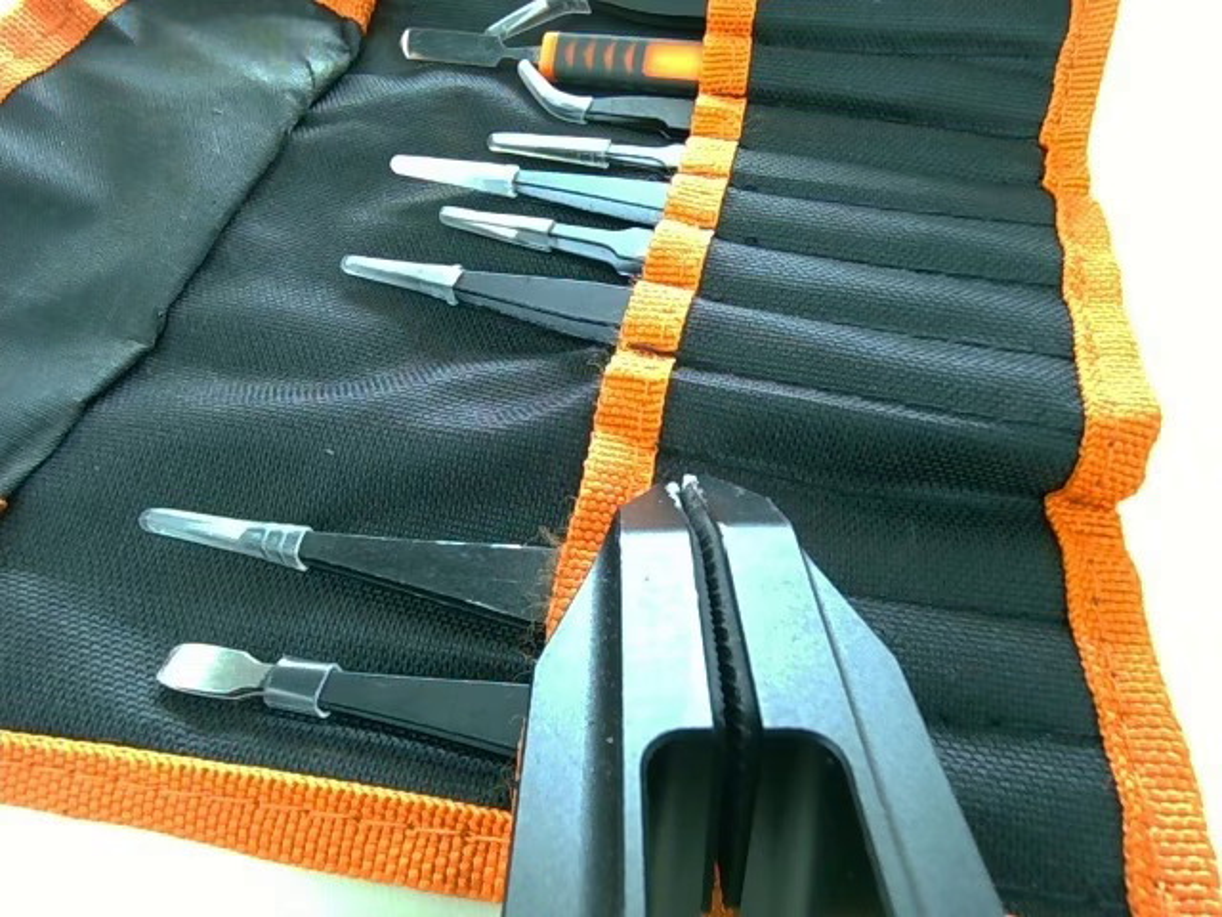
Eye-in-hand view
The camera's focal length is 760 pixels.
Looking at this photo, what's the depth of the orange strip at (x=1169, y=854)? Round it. 3 inches
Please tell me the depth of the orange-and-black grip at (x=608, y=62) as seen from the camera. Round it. 6 inches
